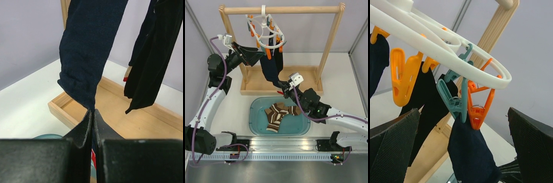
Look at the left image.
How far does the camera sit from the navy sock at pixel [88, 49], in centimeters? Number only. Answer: 14.5
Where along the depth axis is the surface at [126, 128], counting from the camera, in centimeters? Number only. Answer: 48.2
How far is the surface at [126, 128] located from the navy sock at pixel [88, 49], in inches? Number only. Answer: 15.5
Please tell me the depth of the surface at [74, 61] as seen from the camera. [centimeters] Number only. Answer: 14.9
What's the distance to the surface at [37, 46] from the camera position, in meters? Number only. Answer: 0.753
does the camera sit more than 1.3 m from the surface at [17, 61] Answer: No.
